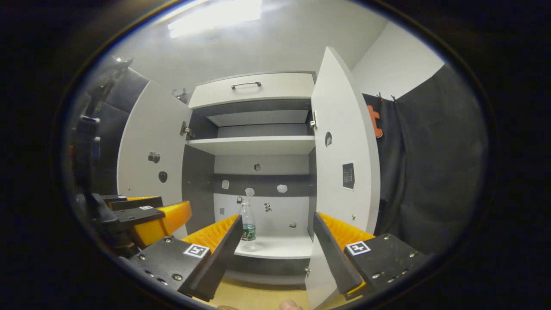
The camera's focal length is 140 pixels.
In terms of distance from the camera, does the spot at [227, 91] exceed the spot at [290, 131]?
no
Could you estimate how far the spot at [283, 168] is from the camera? No need to be exact. Tell me briefly.
Roughly 654 mm.
depth check: the spot at [345, 91] vs the spot at [248, 162], which is farther
Answer in a sentence.
The spot at [248, 162] is the farther one.
